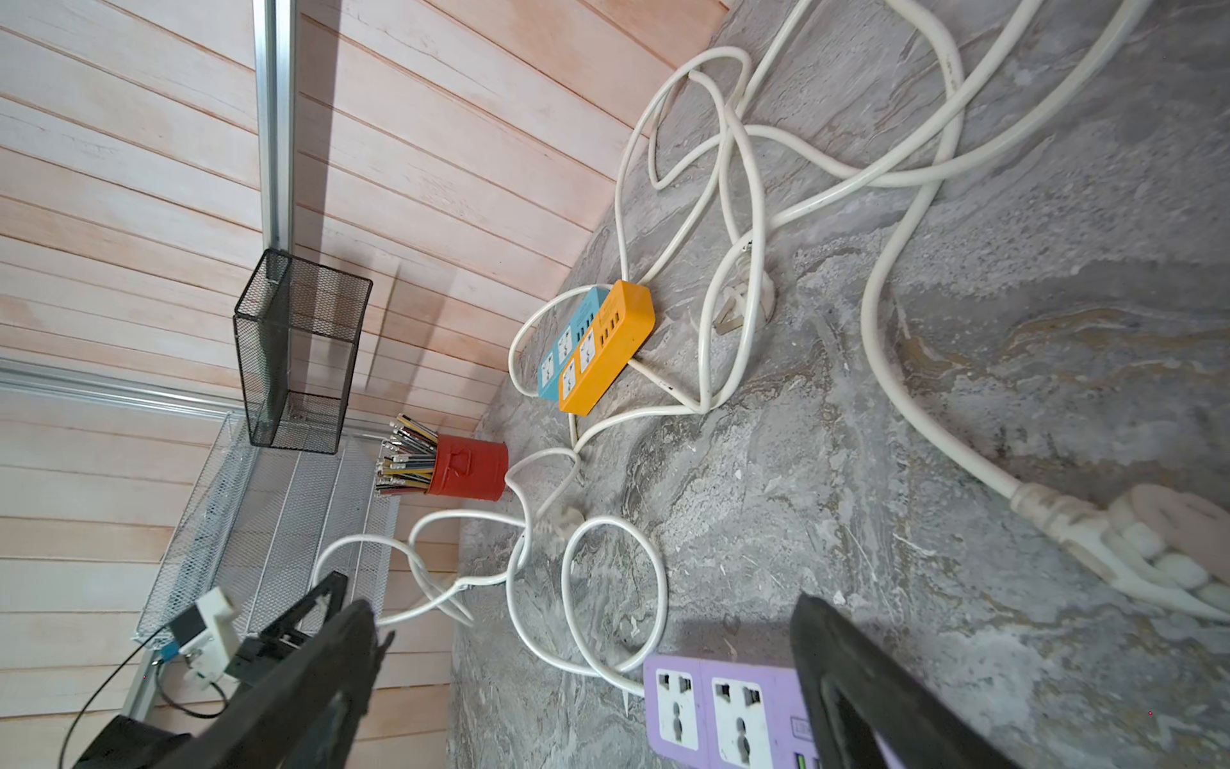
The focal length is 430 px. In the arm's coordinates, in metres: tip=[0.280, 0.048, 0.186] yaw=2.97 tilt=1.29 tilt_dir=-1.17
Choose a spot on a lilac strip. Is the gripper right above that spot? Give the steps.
Lilac strip: at (719, 712)
Going straight down, the gripper lands at: (983, 625)
Offset right in the image ≈ -0.121 m
Offset up in the image ≈ -0.041 m
Image right, in the arm's axes = (cos(yaw), sin(yaw)) = (cos(2.97), sin(2.97)) = (-0.985, 0.171)
Image up, in the arm's axes = (-sin(yaw), cos(yaw)) = (-0.171, -0.985)
Move = offset right · image right + offset up · image up = -0.121 · (-0.985, 0.171) + (-0.041) · (-0.171, -0.985) = (0.126, 0.020) m
New position = tip + move = (0.280, 0.048) + (0.126, 0.020) = (0.406, 0.068) m
Distance to move = √(0.126² + 0.020²) = 0.128 m
Lined up (within 0.02 m)? 0.128 ≥ 0.02, so no
